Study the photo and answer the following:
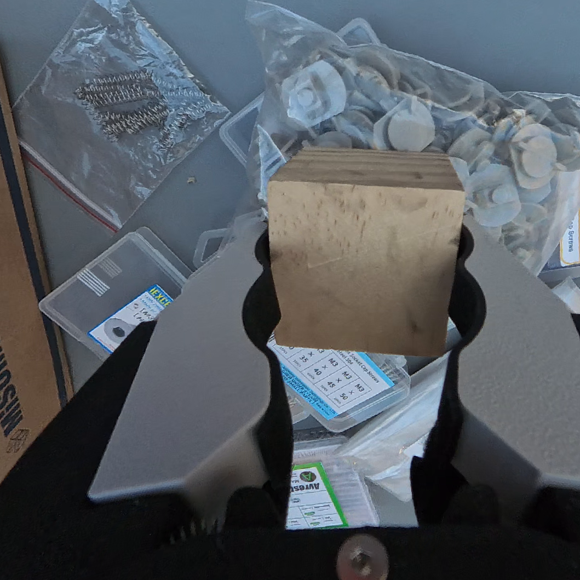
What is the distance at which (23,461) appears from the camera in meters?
0.08

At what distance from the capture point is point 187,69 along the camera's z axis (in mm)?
202

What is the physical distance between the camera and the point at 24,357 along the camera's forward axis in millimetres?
276

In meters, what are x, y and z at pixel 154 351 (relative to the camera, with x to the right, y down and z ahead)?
(-0.024, 0.011, 0.091)

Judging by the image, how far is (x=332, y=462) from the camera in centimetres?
30.1

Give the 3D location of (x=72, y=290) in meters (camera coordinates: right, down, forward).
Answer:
(-0.114, -0.002, 0.269)

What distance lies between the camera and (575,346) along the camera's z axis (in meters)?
0.08

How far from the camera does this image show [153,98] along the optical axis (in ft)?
0.70

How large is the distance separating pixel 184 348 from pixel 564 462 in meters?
0.07

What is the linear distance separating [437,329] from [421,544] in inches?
2.98

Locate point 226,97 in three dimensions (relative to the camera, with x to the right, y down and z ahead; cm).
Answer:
(-2.7, -8.9, 20.5)

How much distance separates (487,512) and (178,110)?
207 millimetres

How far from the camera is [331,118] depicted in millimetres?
160

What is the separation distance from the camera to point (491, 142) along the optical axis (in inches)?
5.79

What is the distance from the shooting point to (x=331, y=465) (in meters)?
0.30
